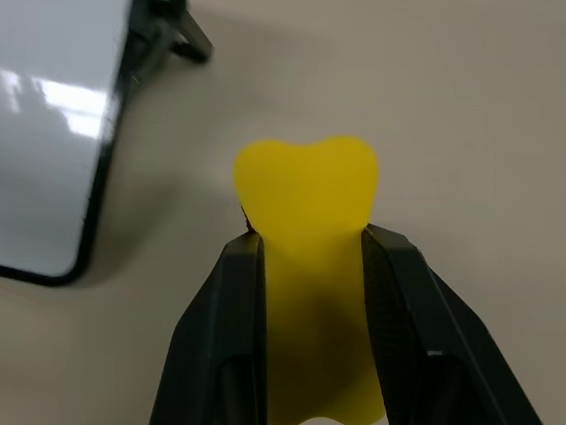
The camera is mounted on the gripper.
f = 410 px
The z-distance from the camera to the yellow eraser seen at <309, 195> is 97 mm.
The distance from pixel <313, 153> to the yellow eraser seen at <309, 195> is 10 mm.
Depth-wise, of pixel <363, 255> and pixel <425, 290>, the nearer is pixel <425, 290>.
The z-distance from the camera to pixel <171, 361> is 62 mm.
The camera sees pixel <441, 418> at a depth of 64 mm.
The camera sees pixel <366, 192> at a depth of 101 mm.
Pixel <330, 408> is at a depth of 92 mm.
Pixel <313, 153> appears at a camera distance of 99 mm.
